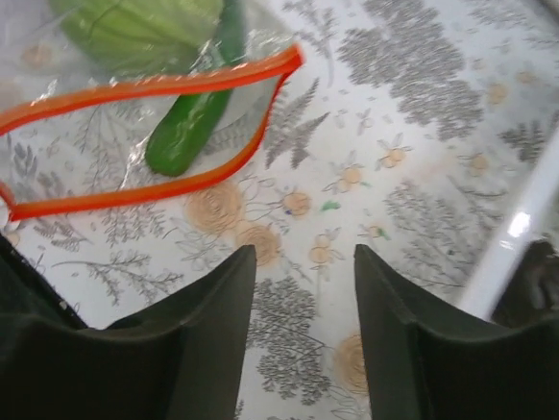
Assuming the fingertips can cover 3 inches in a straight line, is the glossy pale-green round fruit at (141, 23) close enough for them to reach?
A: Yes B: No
B
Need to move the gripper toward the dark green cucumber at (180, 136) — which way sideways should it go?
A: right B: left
B
